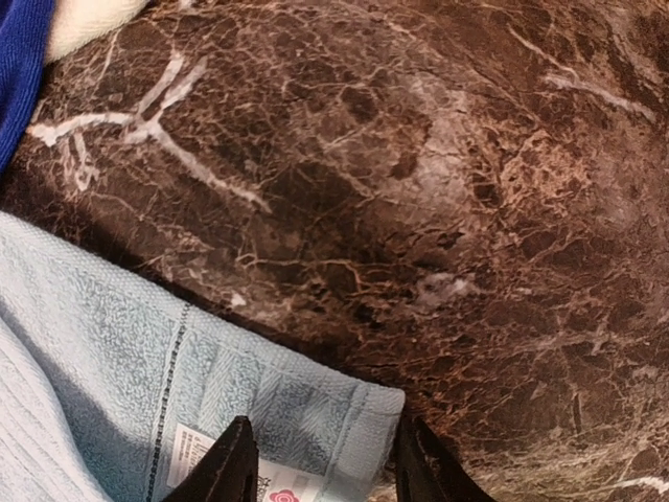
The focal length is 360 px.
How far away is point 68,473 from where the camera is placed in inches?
3.74

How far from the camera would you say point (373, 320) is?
9.3 centimetres

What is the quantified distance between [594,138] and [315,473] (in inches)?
5.11

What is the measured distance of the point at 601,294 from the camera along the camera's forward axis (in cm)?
8.6

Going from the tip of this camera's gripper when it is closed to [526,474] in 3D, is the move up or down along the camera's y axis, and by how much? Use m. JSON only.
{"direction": "down", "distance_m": 0.024}

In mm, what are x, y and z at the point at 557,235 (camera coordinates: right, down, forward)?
(66, -4, 86)

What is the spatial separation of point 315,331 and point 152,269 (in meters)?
0.051

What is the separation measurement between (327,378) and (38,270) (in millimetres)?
100

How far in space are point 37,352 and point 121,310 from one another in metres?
0.047

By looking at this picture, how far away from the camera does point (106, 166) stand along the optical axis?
0.097 meters

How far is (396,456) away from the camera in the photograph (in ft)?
0.312

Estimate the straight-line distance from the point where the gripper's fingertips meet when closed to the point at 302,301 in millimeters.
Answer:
39

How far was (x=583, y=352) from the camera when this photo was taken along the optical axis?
88 millimetres

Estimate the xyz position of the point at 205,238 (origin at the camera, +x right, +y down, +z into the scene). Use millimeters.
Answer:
(-33, -3, 95)

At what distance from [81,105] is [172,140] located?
4.4 centimetres

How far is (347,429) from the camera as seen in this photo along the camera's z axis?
0.090 metres

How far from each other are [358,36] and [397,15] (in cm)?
1.4

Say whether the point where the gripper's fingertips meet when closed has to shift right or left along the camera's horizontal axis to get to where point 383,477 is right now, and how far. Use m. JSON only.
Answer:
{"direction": "right", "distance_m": 0.018}

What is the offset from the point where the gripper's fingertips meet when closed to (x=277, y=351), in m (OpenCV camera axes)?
(-0.013, -0.025, 0.000)

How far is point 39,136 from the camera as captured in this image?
0.323 feet

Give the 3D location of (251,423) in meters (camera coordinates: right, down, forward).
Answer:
(-0.021, 0.048, 0.092)

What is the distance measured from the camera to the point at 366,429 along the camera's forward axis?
0.090 metres
